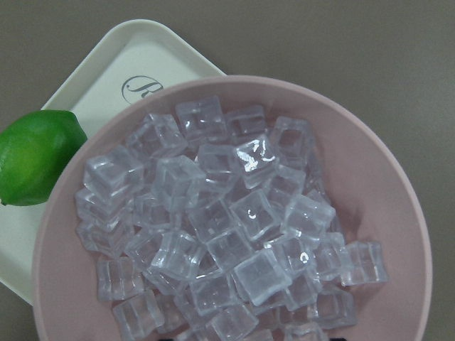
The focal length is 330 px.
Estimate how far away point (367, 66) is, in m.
0.27
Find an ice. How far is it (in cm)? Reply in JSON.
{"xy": [121, 282], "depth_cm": 20.2}
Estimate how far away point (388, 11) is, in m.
0.27
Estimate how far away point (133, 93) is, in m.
0.26
